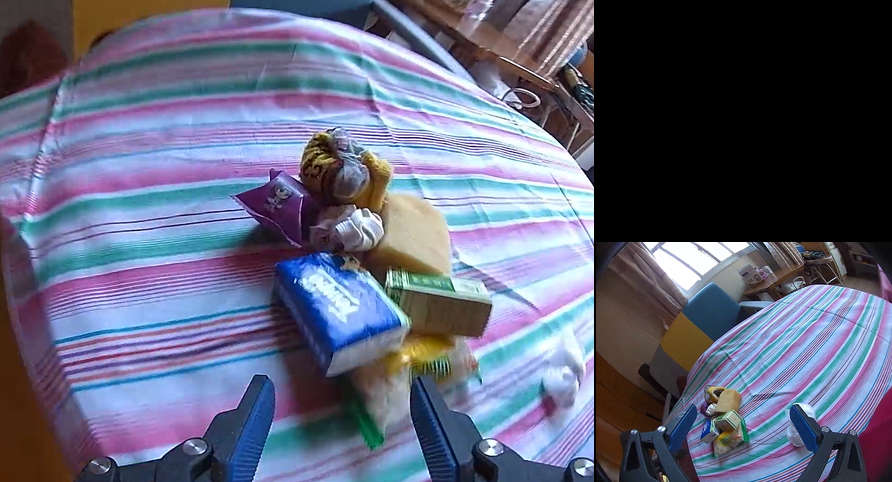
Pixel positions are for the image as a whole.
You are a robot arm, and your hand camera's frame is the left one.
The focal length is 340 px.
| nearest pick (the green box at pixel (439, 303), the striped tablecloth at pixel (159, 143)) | The green box |
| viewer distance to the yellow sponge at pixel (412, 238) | 221 mm |
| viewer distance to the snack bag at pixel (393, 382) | 170 mm |
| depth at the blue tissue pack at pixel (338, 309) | 173 mm |
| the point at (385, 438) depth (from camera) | 171 mm |
